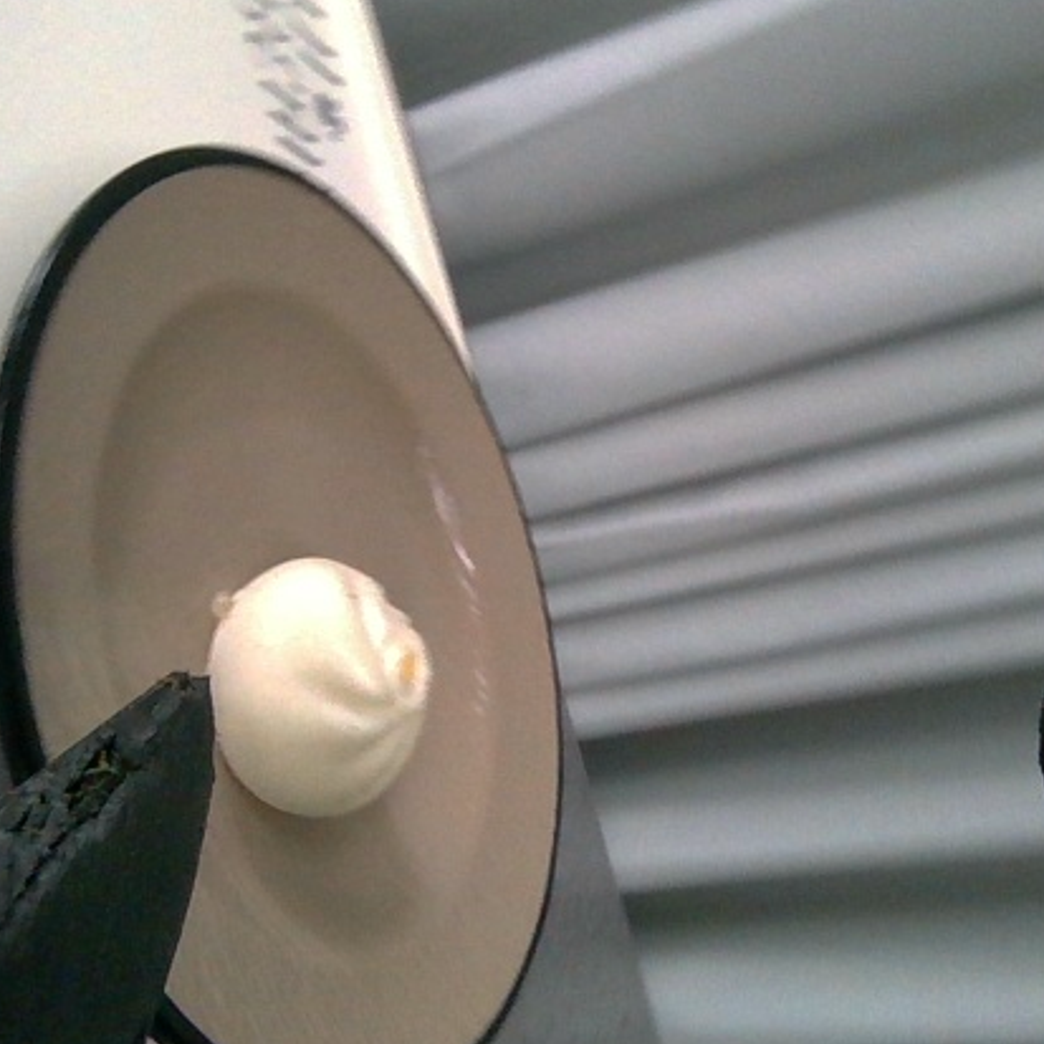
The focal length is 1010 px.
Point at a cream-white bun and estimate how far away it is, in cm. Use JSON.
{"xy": [319, 668], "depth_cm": 21.2}
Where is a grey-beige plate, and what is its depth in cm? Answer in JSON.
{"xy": [236, 393], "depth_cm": 24.9}
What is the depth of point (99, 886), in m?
0.08
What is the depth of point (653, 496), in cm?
47.0
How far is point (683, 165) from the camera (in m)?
0.46
